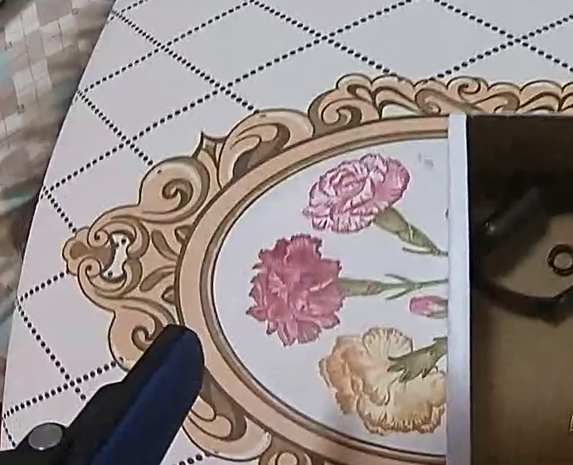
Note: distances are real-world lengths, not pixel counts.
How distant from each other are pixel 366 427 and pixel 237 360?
0.06 m

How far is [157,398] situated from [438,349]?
0.441 ft

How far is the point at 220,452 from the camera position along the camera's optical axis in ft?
0.69

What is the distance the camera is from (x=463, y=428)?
12.2 centimetres

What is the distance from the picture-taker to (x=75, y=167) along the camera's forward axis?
11.33 inches

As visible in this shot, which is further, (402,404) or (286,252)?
(286,252)

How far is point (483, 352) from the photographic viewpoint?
0.626 ft

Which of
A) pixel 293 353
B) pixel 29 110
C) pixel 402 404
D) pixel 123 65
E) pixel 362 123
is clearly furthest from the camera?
pixel 29 110

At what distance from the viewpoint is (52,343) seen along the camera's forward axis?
253 millimetres

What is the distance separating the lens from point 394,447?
0.19 metres

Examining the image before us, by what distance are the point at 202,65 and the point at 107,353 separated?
0.17 metres

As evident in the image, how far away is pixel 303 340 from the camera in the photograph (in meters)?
0.22

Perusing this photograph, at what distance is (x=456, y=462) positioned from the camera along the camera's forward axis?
0.393ft

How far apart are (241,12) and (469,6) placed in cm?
13.8

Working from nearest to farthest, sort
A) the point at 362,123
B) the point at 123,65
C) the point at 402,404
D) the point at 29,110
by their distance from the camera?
the point at 402,404
the point at 362,123
the point at 123,65
the point at 29,110

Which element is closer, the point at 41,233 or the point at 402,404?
the point at 402,404

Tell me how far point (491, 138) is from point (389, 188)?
72mm

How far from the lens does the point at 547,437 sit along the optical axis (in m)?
0.17

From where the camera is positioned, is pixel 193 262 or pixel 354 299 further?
pixel 193 262

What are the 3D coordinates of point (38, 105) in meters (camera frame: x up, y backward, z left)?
(0.085, -0.336, 0.188)

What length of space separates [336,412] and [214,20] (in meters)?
0.24

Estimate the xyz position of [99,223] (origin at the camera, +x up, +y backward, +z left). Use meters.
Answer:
(0.003, -0.268, 0.104)

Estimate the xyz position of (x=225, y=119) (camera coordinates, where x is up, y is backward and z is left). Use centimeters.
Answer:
(5.9, -26.8, 3.4)
